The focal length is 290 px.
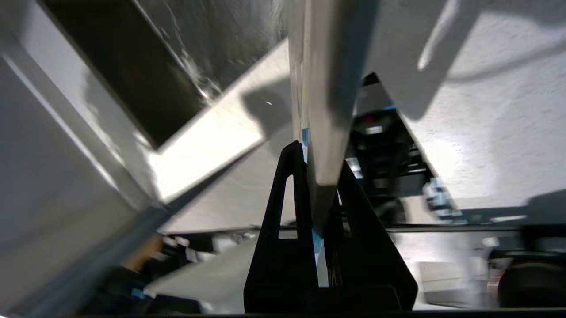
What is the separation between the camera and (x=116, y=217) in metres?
0.709

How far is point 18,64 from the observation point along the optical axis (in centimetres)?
64.9

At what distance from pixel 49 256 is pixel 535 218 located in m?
0.862

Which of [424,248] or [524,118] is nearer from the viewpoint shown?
[524,118]

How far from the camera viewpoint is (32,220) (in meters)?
0.600

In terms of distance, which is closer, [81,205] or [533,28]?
[533,28]

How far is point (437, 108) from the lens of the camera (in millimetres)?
345

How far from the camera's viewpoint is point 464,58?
0.311 meters

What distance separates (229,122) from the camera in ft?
1.684

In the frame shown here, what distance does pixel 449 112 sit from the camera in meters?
0.340

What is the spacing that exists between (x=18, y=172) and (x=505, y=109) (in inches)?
34.02

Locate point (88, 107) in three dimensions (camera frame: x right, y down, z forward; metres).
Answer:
(-0.469, -0.123, 0.678)

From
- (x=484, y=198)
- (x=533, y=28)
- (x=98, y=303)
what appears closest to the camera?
(x=533, y=28)

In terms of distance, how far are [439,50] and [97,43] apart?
2.224 ft

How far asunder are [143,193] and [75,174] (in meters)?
0.157

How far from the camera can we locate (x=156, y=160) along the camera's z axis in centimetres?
65.5

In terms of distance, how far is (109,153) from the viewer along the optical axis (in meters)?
0.726

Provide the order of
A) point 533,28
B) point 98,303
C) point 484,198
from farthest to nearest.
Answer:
point 98,303
point 484,198
point 533,28

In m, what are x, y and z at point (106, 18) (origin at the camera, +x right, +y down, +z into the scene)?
(-0.413, -0.327, 0.658)

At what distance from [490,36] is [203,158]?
1.612ft

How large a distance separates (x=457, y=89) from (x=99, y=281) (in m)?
0.746

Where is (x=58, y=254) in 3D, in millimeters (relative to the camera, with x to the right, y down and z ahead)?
(-496, 212, 619)
